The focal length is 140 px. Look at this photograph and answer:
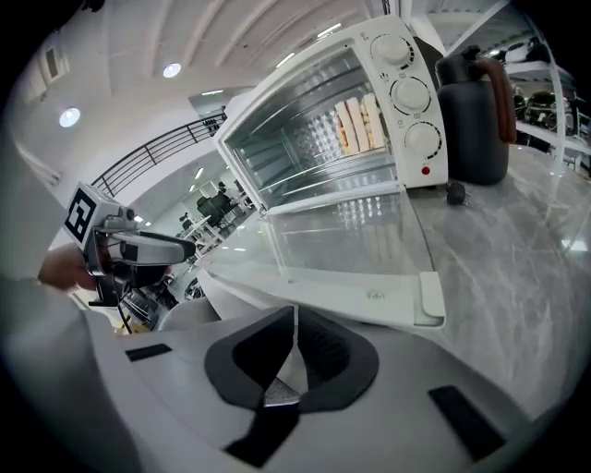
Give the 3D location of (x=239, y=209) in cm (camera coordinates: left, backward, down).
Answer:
(183.4, -421.3, -90.8)

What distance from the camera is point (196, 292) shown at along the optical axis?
155.3 cm

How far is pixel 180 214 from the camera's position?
3936 millimetres

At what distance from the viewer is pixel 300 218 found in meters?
0.302

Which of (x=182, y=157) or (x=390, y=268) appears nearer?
(x=390, y=268)

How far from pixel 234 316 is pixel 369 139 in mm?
338

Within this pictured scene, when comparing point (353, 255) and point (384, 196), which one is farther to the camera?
point (384, 196)

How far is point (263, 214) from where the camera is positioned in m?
0.380

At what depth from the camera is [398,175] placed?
0.179 m

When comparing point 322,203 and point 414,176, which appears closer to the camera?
point 414,176

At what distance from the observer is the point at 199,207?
3196mm

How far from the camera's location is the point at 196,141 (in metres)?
3.214

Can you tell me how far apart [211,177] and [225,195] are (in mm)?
1393

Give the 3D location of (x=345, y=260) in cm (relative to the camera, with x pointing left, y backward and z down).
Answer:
(-5.6, -15.5, 2.7)

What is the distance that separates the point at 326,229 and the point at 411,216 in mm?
127

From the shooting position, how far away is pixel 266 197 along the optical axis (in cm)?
37.2

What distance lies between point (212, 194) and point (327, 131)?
17.770ft
